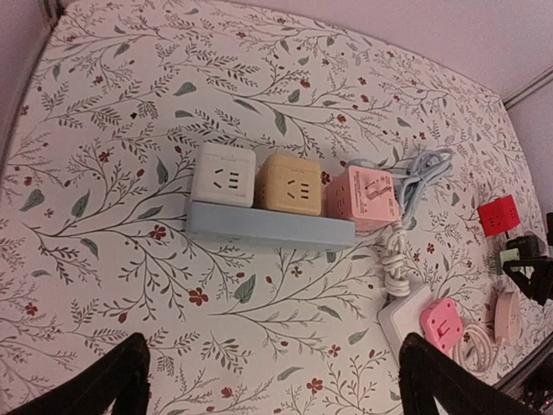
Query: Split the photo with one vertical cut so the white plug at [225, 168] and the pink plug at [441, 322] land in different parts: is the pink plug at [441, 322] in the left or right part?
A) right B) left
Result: A
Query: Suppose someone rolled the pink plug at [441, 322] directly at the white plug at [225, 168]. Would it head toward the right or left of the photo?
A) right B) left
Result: B
